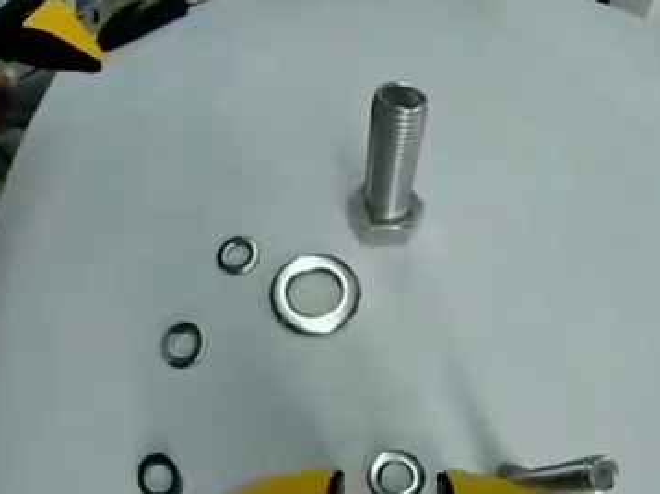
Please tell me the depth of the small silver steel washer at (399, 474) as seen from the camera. About 11.3 centimeters.
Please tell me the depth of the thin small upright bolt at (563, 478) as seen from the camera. About 7.0 centimeters.
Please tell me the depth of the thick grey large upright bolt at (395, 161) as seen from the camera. About 13.7 centimeters.
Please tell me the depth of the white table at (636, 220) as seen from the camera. About 17.8 centimeters.
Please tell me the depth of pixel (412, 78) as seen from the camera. About 25.3 centimeters.
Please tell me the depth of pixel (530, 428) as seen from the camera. About 11.8 centimeters.
